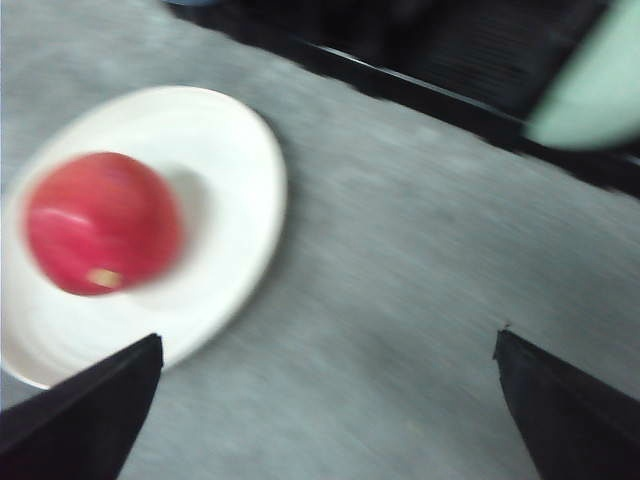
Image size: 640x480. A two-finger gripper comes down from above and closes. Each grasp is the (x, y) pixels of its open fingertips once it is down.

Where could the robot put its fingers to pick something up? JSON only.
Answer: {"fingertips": [[51, 295], [155, 161]]}

